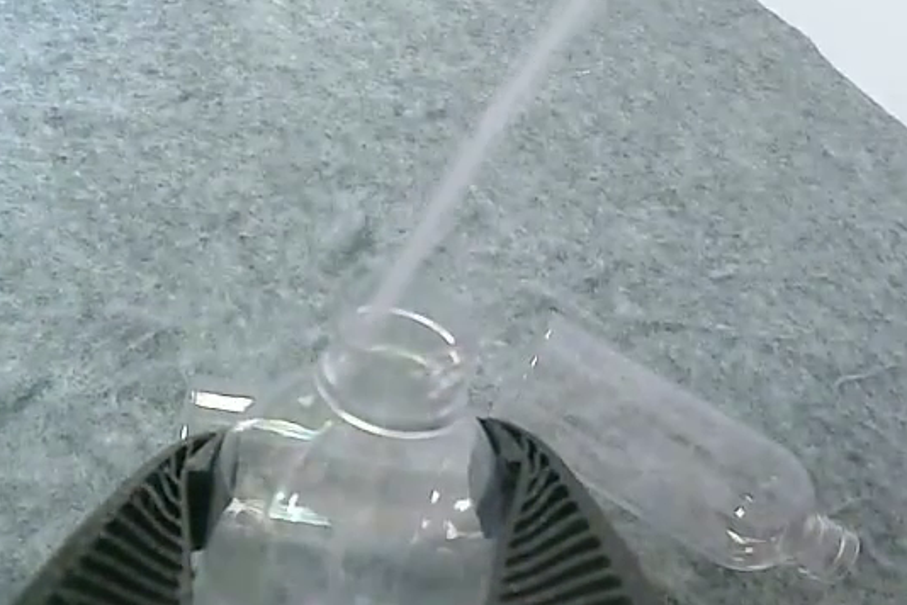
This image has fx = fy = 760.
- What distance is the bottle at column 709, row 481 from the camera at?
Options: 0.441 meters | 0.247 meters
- 0.247 meters
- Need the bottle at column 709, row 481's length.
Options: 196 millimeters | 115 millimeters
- 115 millimeters
